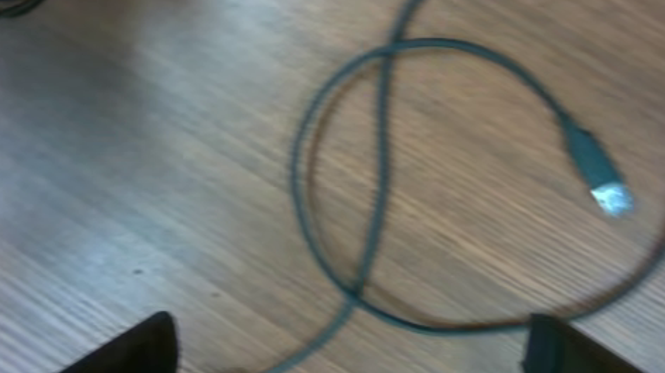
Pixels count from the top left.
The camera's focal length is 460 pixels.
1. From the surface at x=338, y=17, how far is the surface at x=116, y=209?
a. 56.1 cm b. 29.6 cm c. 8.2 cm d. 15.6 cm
d
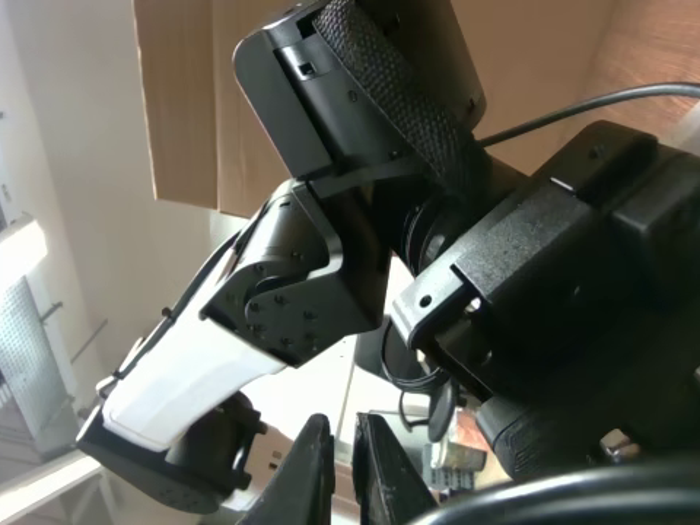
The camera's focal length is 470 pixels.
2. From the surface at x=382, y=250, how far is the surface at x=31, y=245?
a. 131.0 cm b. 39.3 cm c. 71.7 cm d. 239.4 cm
d
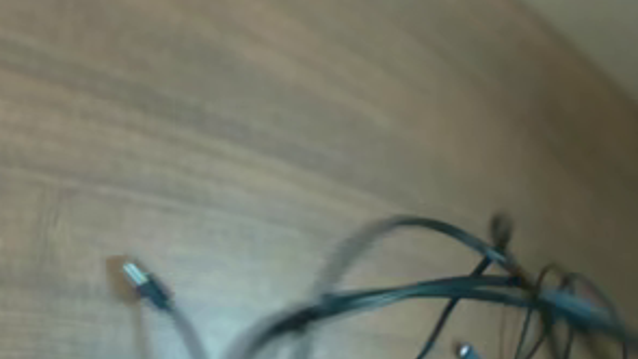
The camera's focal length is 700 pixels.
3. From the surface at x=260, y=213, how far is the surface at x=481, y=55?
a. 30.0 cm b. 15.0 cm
a
